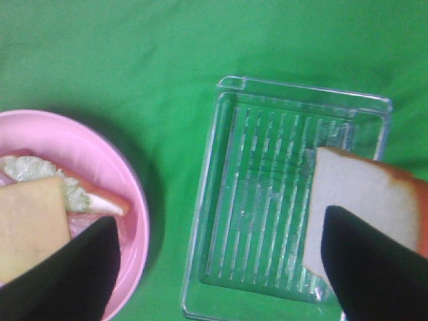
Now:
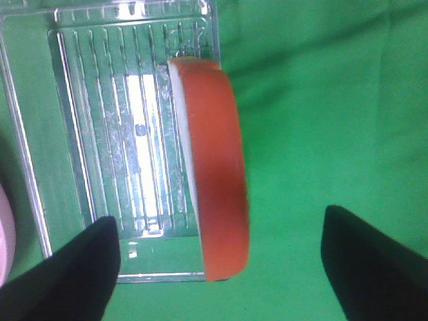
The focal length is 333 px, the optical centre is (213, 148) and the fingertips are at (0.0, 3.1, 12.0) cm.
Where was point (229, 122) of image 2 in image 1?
out of view
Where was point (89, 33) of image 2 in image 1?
[260, 112]
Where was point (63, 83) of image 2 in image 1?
[225, 142]
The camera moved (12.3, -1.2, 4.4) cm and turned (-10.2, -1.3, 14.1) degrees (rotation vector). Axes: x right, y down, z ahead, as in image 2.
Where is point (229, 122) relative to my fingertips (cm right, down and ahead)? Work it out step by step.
Match in image 1: out of view, so can't triangulate
Estimated depth ≈ 13.0 cm
Right of the camera = (x − centre x) × depth ÷ focal length = (229 − 213) × 13.0 ÷ 333 = 0.6 cm
Down from the camera = (y − centre y) × depth ÷ focal length = (122 − 148) × 13.0 ÷ 333 = -1.0 cm
From the fingertips = (right, down, depth) − fingertips = (0.6, -1.0, 13.0) − (0.0, 3.1, 12.0) = (0.6, -4.1, 1.0) cm
Between the fingers? no
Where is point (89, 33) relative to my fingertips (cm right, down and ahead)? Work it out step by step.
Match in image 1: (260, 112)
Lens distortion: small
Without the rotation = (260, 112) rotated by (10.2, 1.3, -14.1) degrees = (252, 39)
Disparity in x = 252 − 89 = 163 px
Pixels from centre = 252 − 213 = 39 px
Depth = (focal length × move right − pixels from centre × move ahead) ÷ disparity = (333 × 12.3 − 39 × 4.4) ÷ 163 = (4095.9 − 171.6) ÷ 163 = 3924.3 ÷ 163 = 24.1 cm
Right of the camera = (x − centre x) × depth ÷ focal length = (89 − 213) × 24.1 ÷ 333 = -9.0 cm
Down from the camera = (y − centre y) × depth ÷ focal length = (33 − 148) × 24.1 ÷ 333 = -8.3 cm
From the fingertips = (right, down, depth) − fingertips = (-9.0, -8.3, 24.1) − (0.0, 3.1, 12.0) = (-9.0, -11.4, 12.1) cm
Between the fingers? no
